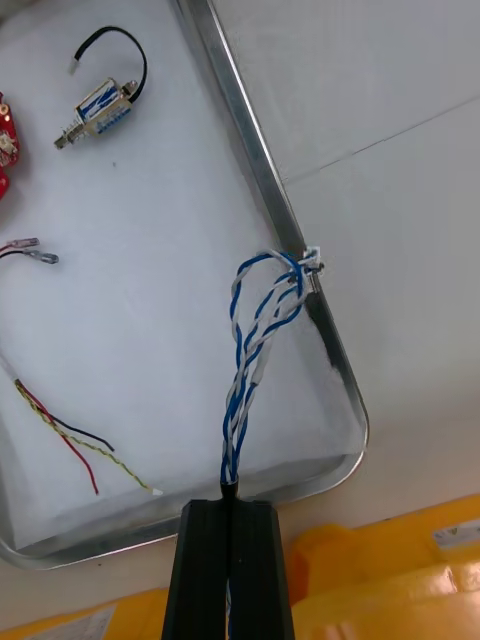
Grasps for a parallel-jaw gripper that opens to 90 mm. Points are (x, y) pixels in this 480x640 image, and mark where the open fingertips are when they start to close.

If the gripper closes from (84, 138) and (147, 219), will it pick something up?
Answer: No

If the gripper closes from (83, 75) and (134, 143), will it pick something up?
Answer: Yes

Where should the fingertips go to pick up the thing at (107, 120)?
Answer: [[78, 90], [117, 146]]

